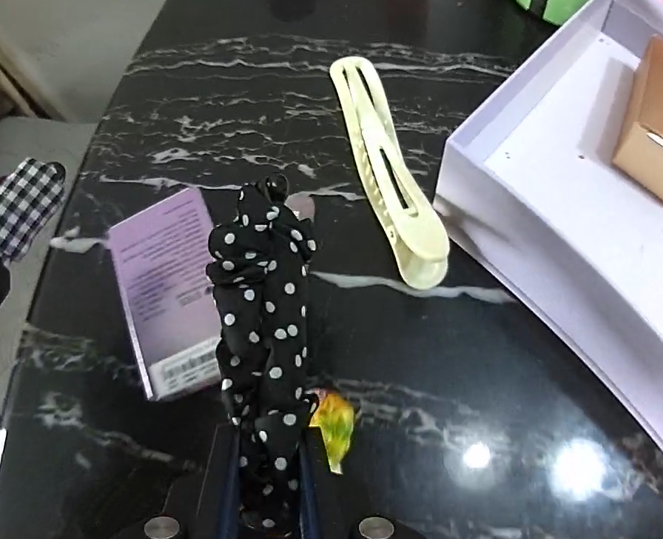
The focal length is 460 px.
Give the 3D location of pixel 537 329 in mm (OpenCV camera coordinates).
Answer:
(92, 24, 186)

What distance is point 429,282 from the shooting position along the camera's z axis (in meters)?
0.194

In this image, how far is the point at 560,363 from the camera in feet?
0.590

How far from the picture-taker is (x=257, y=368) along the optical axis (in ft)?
0.373

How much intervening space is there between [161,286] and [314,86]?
140 millimetres

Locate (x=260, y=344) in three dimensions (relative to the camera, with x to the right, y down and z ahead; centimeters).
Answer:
(-1.8, 1.9, 11.5)

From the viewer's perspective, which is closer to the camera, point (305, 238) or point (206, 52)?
point (305, 238)

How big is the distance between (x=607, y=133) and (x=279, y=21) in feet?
0.701

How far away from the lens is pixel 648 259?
0.622 feet

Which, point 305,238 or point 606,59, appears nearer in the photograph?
point 305,238

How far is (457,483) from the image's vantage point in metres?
0.165

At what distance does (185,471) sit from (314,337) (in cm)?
8.1

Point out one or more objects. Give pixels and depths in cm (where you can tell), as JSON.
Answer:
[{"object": "black polka-dot scrunchie", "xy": [268, 317], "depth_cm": 11.7}, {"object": "yellow-green candy wrapper", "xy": [334, 420], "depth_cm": 15.8}, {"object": "lilac box", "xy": [168, 287], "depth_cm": 18.8}, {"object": "tan carton", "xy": [662, 125]}, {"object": "white open box", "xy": [648, 227], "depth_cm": 19.5}, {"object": "cream hair clip", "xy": [386, 177], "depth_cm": 19.5}]

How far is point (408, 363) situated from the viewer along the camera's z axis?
0.185 meters

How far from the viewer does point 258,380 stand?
0.370 feet

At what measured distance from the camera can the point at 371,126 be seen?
0.202 m

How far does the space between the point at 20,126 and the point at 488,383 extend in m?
0.802

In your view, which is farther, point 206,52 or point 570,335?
point 206,52
